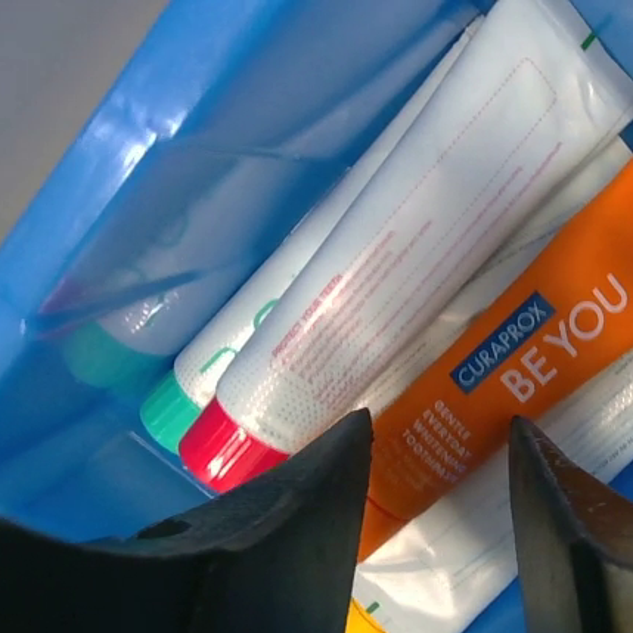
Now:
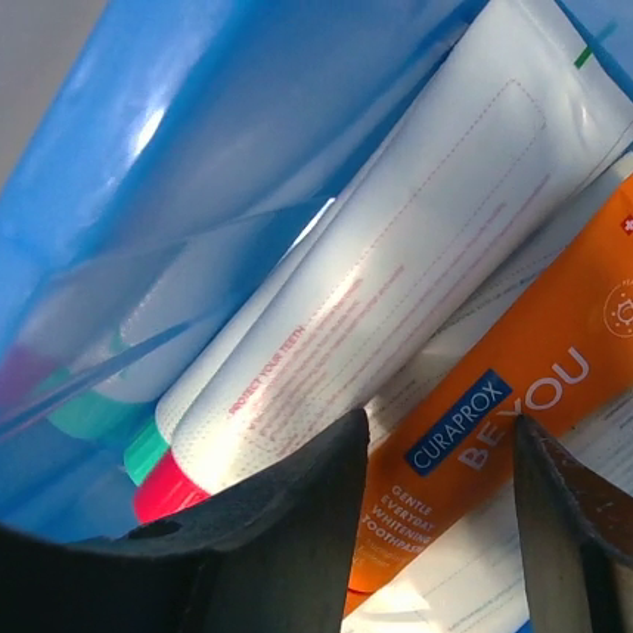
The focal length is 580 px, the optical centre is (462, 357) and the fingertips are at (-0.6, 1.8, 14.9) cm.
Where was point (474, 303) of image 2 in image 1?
[496, 258]
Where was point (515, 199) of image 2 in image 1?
[531, 164]
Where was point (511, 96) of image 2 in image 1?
[525, 73]
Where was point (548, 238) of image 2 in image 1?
[560, 202]
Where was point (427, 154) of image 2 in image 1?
[451, 121]
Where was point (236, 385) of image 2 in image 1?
[277, 330]
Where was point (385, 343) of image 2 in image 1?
[415, 294]
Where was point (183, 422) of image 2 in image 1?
[228, 367]
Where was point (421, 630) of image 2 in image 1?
[425, 578]
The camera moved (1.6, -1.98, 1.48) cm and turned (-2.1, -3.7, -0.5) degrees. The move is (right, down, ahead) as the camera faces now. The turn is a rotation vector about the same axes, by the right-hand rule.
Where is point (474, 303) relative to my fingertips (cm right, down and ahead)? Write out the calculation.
In image 1: (496, 258)
Lens distortion: small
With the camera's turn undone = (496, 258) rotated by (2.1, 3.7, 0.5) degrees = (535, 236)
Shift in y = 236 − 303 = -67 px
Pixels from centre = 236 − 357 = -121 px
Depth = (focal length × move down − pixels from centre × move ahead) / shift = (580 × (-1.98) − (-121) × 1.48) / (-67) = (-1148.4 − (-179.08)) / (-67) = -969.32 / (-67) = 14.5 cm
Right of the camera = (x − centre x) × depth / focal length = (474 − 462) × 14.5 / 580 = 0.3 cm
Down from the camera = (y − centre y) × depth / focal length = (303 − 357) × 14.5 / 580 = -1.4 cm
Offset = (right, down, depth) − fingertips = (0.3, -1.4, 14.5) − (-0.6, 1.8, 14.9) = (0.9, -3.2, -0.4) cm
If I closed now, would that point be between the fingertips? no
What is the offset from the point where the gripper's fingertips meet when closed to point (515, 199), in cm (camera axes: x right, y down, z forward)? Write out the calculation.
In image 1: (531, 164)
Lens distortion: small
With the camera's turn undone = (531, 164) rotated by (2.1, 3.7, 0.5) degrees = (572, 139)
Shift in y = 139 − 199 = -60 px
Pixels from centre = 139 − 357 = -218 px
Depth = (focal length × move down − pixels from centre × move ahead) / shift = (580 × (-1.98) − (-218) × 1.48) / (-60) = (-1148.4 − (-322.64)) / (-60) = -825.76 / (-60) = 13.8 cm
Right of the camera = (x − centre x) × depth / focal length = (515 − 462) × 13.8 / 580 = 1.3 cm
Down from the camera = (y − centre y) × depth / focal length = (199 − 357) × 13.8 / 580 = -3.8 cm
Offset = (right, down, depth) − fingertips = (1.3, -3.8, 13.8) − (-0.6, 1.8, 14.9) = (1.9, -5.6, -1.1) cm
If I closed now, would that point be between the fingertips? no
